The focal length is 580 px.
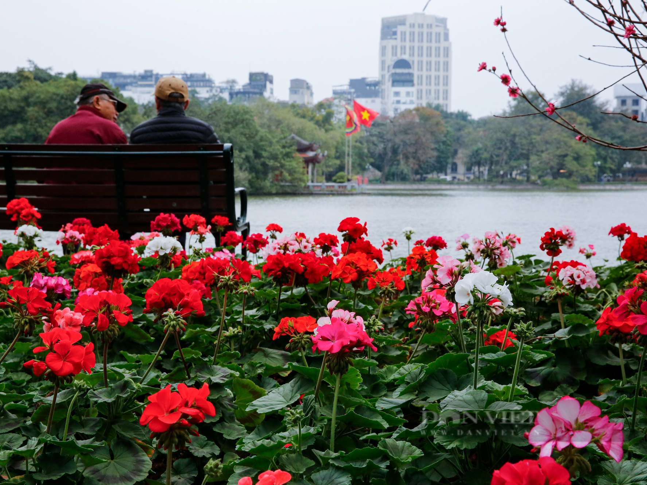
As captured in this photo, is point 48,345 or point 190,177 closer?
point 48,345

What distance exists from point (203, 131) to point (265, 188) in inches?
657

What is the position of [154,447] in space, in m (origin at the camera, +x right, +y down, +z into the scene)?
(-0.35, 0.43, 1.21)

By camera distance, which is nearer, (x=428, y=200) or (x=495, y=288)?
(x=495, y=288)

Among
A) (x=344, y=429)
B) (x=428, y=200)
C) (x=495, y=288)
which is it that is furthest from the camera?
(x=428, y=200)

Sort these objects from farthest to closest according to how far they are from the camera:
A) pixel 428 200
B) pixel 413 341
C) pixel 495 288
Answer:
pixel 428 200
pixel 413 341
pixel 495 288

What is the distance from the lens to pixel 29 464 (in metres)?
1.10

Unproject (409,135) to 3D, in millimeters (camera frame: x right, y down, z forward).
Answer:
(5435, -6748, 36742)

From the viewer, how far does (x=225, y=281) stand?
1524 millimetres

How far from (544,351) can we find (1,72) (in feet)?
112

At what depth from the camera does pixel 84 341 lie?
1731mm

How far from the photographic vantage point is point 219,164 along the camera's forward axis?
3625 millimetres

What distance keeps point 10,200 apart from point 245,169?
17.6m

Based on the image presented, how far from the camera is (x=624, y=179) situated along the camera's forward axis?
31.0m

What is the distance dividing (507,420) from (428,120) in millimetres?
38636

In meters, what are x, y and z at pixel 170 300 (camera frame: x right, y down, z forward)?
(-0.35, 0.13, 1.34)

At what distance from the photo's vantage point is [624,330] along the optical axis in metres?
1.17

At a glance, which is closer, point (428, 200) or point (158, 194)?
point (158, 194)

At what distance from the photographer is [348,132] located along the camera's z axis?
2385 cm

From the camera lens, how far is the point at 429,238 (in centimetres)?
266

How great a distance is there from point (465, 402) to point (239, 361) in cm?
84

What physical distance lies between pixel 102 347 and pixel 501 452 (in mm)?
1253

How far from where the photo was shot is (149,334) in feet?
6.46
